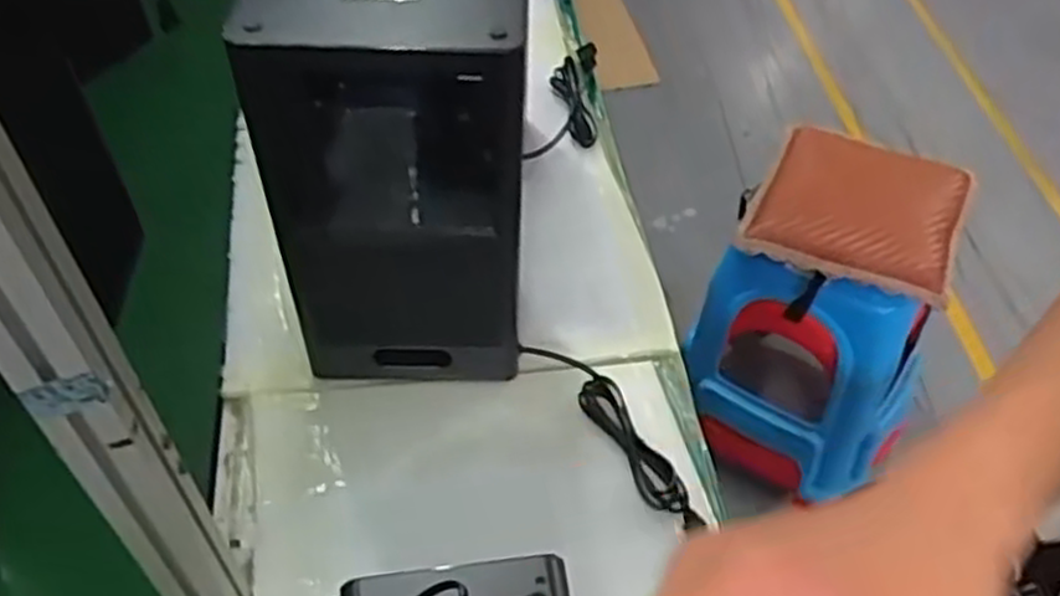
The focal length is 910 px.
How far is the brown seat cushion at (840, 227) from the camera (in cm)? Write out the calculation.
Edges: (758, 187), (957, 245)
Actual size ≈ 30.0 cm
Size in the image = sqrt((957 - 758)^2 + (245 - 187)^2) = 207 px
Distance = focal length * actual size / size in the image = 910 * 30.0 / 207 = 131.9 cm
